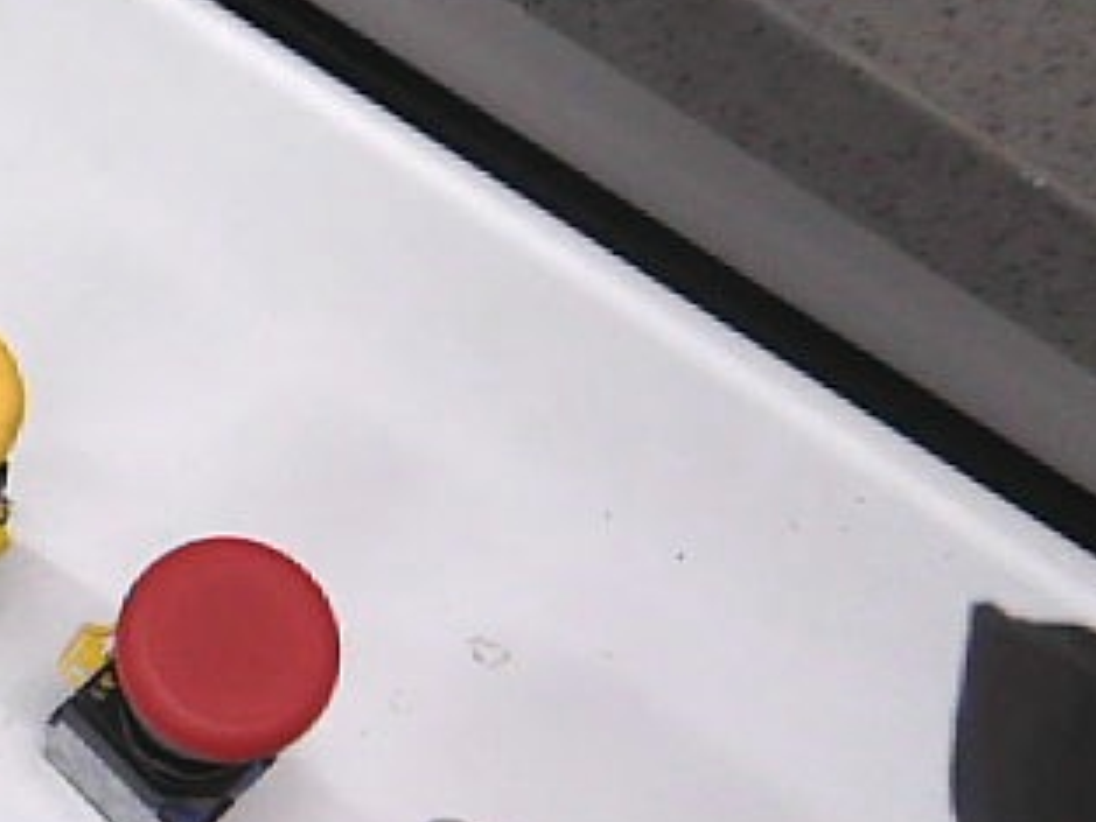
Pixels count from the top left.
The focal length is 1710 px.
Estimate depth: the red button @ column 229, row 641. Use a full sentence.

From the viewpoint of this photo, the red button @ column 229, row 641 is 28.6 cm away.

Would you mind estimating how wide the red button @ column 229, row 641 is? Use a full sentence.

The span of the red button @ column 229, row 641 from edge to edge is 3.7 cm.

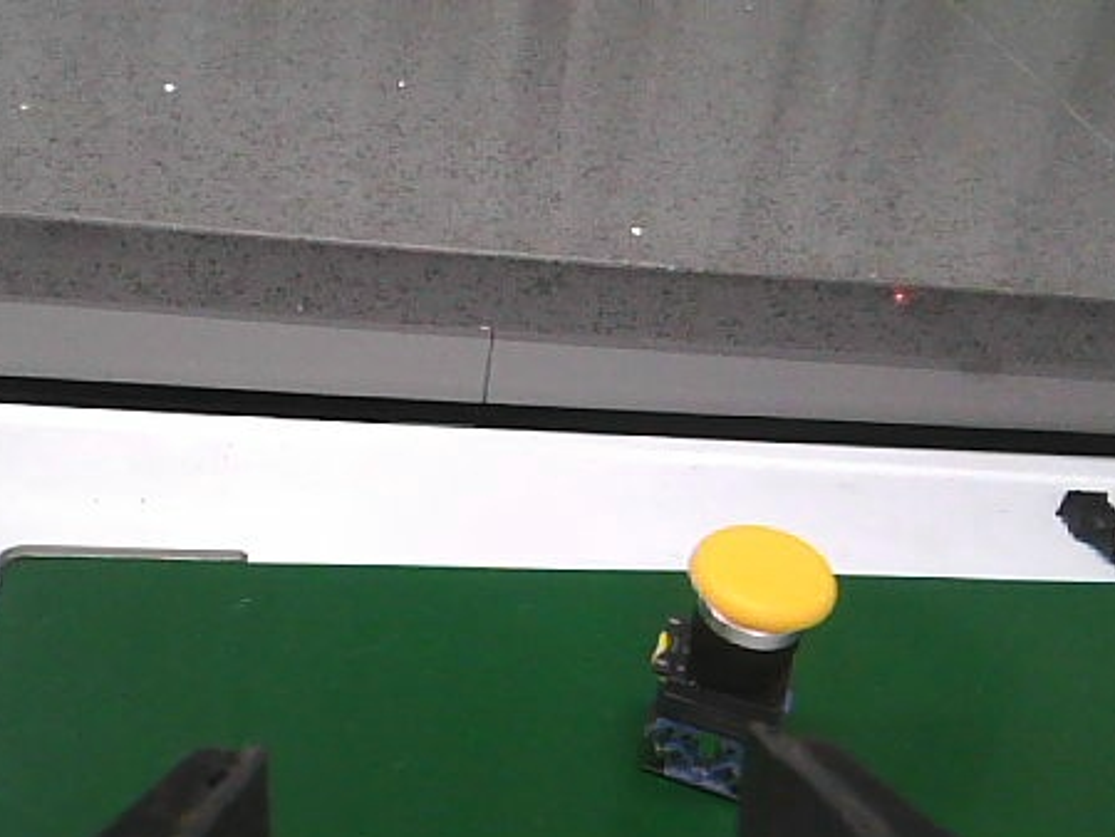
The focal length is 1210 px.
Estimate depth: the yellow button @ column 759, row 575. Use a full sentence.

From the viewpoint of this photo, the yellow button @ column 759, row 575 is 32.4 cm away.

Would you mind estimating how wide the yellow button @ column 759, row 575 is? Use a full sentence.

The span of the yellow button @ column 759, row 575 from edge to edge is 3.8 cm.

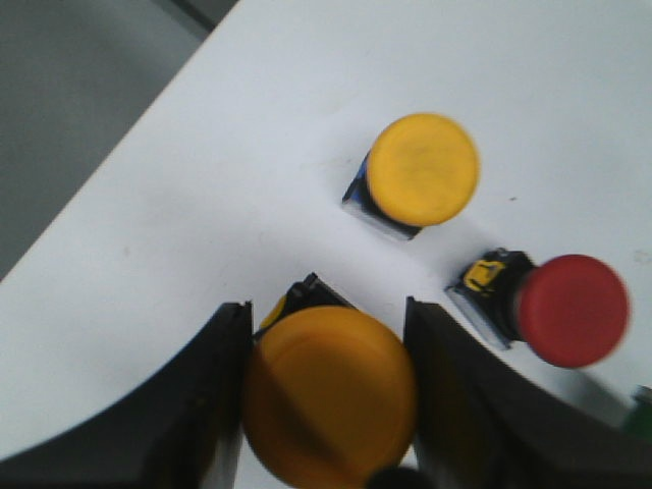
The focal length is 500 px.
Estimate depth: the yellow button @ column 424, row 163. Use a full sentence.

From the viewpoint of this photo, the yellow button @ column 424, row 163 is 16.4 cm away.

